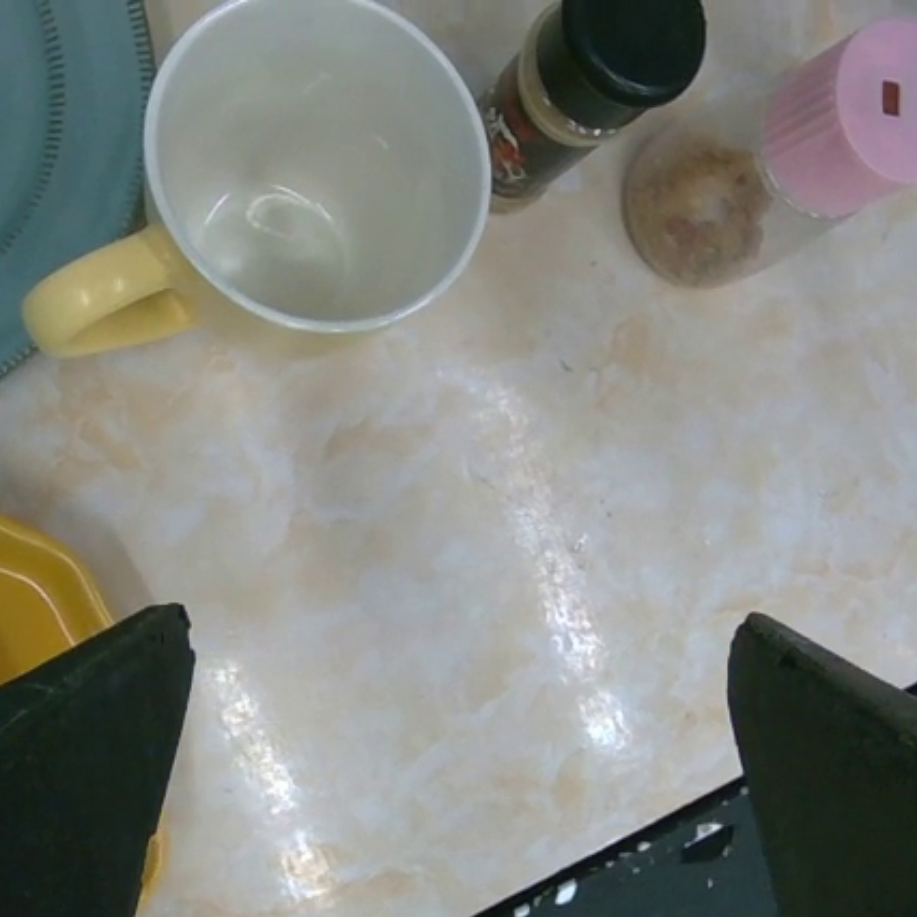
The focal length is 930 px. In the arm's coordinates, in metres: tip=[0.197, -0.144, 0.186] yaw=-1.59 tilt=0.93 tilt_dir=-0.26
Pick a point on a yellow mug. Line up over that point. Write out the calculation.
Yellow mug: pixel (317, 162)
Spot straight below the gripper: (295, 584)
Offset right in the picture ≈ 0.000 m
Offset up in the picture ≈ 0.131 m
Picture right, in the arm's axes = (cos(yaw), sin(yaw)) = (cos(-1.59), sin(-1.59)) = (-0.019, -1.000)
Picture up, in the arm's axes = (-sin(yaw), cos(yaw)) = (1.000, -0.019)
Move = offset right × picture right + offset up × picture up = 0.000 × (-0.019, -1.000) + 0.131 × (1.000, -0.019) = (0.131, -0.002) m
Goal = tip + move = (0.197, -0.144) + (0.131, -0.002) = (0.328, -0.146) m
Length of the move = √(0.131² + (-0.002)²) = 0.131 m
Already lined up (within 0.02 m)? 0.131 ≥ 0.02, so no
